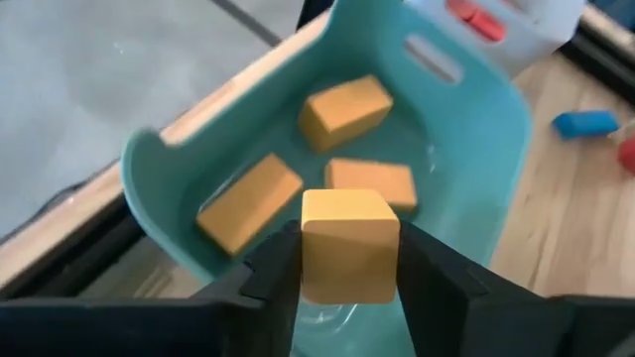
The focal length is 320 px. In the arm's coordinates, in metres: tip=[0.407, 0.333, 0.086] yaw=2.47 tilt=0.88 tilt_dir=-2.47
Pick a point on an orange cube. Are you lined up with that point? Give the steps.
Orange cube: pixel (349, 243)
Spot straight below the gripper: (349, 237)
Gap right in the picture: about -0.005 m
Gap up in the picture: about -0.007 m
Picture right, in the arm's axes = (cos(yaw), sin(yaw)) = (cos(2.47), sin(2.47)) = (-0.783, 0.622)
Picture up, in the arm's axes = (-sin(yaw), cos(yaw)) = (-0.622, -0.783)
Move = gap right * picture right + gap up * picture up = -0.005 * (-0.783, 0.622) + (-0.007) * (-0.622, -0.783) = (0.008, 0.002) m
New position = tip + move = (0.407, 0.333) + (0.008, 0.002) = (0.415, 0.335) m
Length of the move = sqrt(0.008^2 + 0.002^2) = 0.008 m
Lined up (within 0.02 m)? 0.008 < 0.02, so yes
